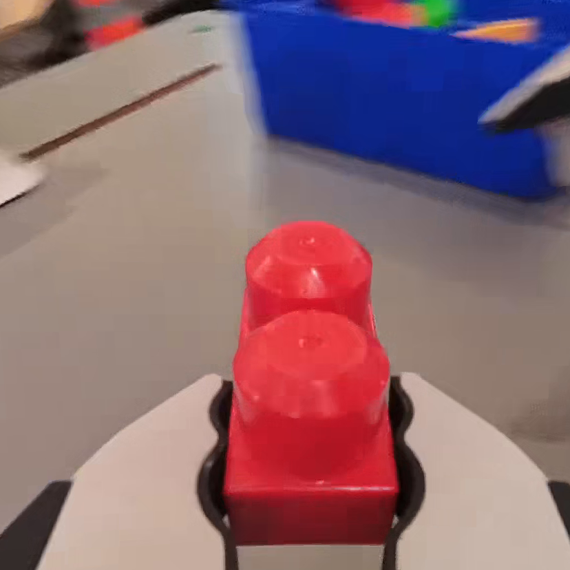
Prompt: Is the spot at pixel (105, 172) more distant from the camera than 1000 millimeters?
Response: No

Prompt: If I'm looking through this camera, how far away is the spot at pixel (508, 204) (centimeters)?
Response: 43

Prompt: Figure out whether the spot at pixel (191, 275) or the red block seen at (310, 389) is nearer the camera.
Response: red block seen at (310, 389)

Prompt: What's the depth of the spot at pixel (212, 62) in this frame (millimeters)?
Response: 719

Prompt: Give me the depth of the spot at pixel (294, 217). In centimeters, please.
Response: 44

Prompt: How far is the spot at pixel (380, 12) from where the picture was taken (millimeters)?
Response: 551

